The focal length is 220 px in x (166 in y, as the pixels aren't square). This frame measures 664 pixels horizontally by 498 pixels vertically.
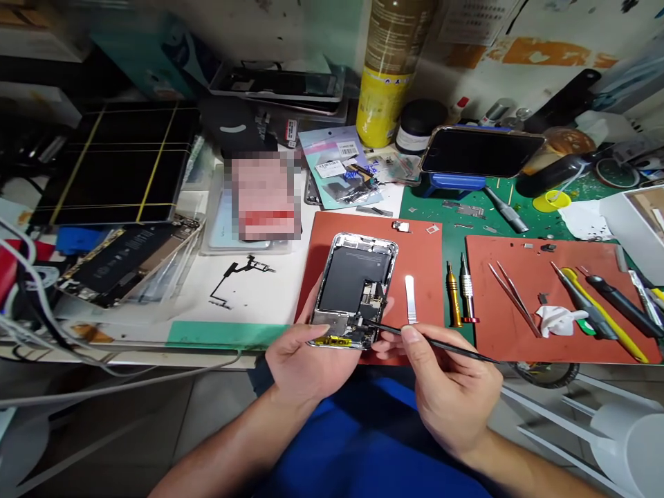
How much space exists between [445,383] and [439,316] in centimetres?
12.3

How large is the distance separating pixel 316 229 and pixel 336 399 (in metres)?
0.387

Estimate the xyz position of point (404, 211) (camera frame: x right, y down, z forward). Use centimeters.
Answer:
(11.3, -7.6, 33.0)

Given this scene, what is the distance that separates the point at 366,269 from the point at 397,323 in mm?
109

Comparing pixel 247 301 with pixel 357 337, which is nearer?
pixel 357 337

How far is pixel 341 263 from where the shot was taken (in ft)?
0.780

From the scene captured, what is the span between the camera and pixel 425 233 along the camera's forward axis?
1.024 ft

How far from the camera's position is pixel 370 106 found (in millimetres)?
293

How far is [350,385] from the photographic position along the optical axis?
40.7cm

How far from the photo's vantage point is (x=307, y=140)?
0.342 meters

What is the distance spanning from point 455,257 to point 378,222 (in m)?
0.133

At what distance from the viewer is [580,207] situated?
1.068ft

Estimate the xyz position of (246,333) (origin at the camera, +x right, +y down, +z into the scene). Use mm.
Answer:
(-103, 138, 282)

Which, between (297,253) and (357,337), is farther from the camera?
(297,253)

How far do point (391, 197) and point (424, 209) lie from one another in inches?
2.20

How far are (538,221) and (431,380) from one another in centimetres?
35.9

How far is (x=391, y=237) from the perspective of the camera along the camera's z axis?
30.8cm

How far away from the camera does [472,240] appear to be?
31.1 cm

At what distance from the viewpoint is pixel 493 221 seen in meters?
0.326

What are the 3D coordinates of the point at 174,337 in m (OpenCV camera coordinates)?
(-0.187, 0.141, 0.282)
